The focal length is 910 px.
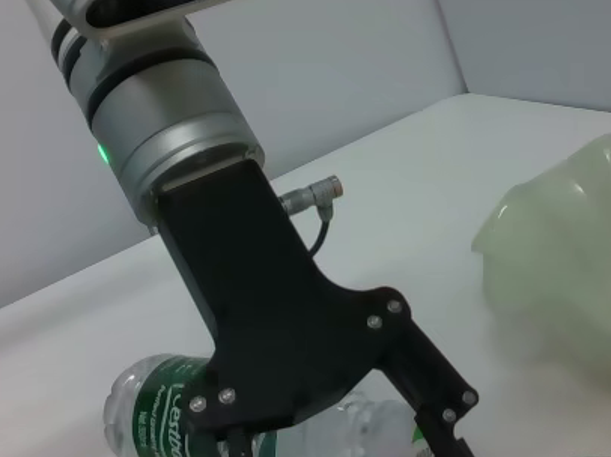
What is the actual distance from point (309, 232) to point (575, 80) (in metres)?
0.26

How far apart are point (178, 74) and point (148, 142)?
0.097ft

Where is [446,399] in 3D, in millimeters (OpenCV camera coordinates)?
(47, 57, 308)

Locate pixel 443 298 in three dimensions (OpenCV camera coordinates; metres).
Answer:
(0.083, 0.042, 0.552)

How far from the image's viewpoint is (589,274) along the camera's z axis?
19.48 inches

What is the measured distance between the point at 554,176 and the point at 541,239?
0.150 feet

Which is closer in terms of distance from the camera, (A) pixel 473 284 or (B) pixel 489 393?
(B) pixel 489 393

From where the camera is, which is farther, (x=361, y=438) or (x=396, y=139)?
(x=396, y=139)

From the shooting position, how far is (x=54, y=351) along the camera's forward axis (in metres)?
0.69

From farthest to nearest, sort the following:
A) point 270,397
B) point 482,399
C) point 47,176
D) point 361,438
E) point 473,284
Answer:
point 47,176 → point 473,284 → point 482,399 → point 361,438 → point 270,397

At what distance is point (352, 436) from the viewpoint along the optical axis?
38.5 cm

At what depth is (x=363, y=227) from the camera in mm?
702

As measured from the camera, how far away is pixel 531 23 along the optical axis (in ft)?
2.55

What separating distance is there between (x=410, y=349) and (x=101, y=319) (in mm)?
453

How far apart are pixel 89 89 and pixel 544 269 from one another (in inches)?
10.36

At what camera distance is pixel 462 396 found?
309 mm

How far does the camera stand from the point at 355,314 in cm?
30.5

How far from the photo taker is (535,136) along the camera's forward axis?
29.61 inches

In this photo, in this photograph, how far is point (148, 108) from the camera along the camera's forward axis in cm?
32.7

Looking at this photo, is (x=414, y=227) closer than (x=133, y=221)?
Yes

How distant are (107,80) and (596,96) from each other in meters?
0.52

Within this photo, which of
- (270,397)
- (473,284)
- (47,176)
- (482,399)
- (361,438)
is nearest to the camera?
(270,397)

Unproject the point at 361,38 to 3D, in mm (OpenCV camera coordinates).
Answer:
(56, -190, 898)
